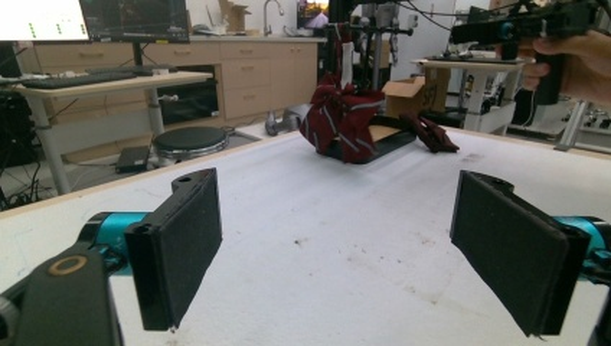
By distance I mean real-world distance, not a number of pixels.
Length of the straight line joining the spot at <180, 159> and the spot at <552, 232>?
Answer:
51.7 inches.
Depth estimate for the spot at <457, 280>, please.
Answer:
9.4 inches.
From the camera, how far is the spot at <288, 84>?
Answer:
130.9 inches.
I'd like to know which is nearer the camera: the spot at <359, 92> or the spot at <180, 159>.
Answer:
The spot at <359, 92>.
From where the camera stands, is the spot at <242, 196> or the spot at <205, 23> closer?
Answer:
The spot at <242, 196>.
